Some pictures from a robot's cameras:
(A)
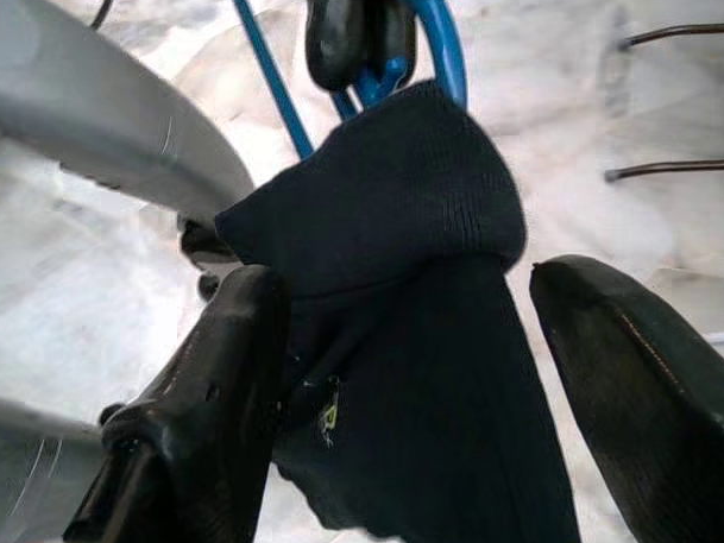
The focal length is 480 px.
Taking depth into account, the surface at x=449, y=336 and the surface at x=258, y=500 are 4.7 centimetres apart.
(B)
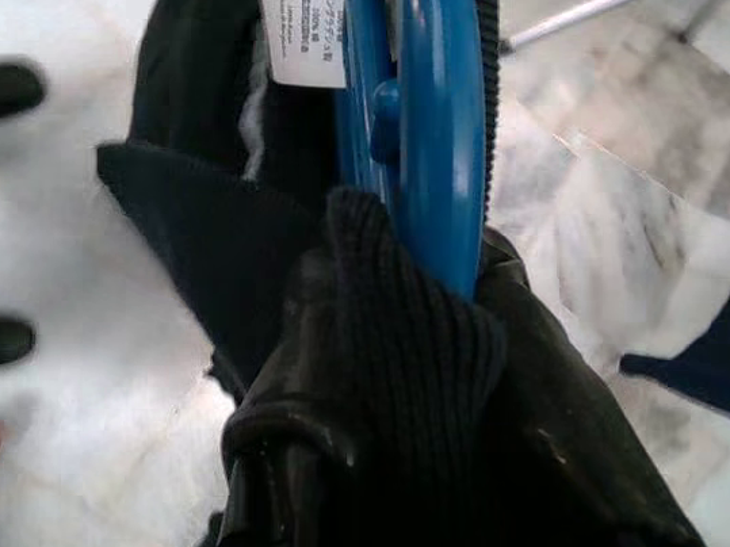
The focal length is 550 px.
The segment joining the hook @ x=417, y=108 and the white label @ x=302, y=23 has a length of 9.5 centimetres.
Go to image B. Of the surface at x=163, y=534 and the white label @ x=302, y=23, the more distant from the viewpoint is the surface at x=163, y=534.
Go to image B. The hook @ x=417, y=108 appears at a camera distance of 6.3 centimetres.
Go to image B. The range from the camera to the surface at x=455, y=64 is 6.1 centimetres.
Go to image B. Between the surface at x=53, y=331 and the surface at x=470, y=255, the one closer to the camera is the surface at x=470, y=255.
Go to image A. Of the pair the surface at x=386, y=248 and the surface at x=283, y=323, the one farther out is the surface at x=386, y=248.
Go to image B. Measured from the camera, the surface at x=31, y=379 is 64.5 centimetres away.
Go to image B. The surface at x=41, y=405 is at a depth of 64.8 centimetres.
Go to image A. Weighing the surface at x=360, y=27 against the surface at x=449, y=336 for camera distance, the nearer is the surface at x=449, y=336.
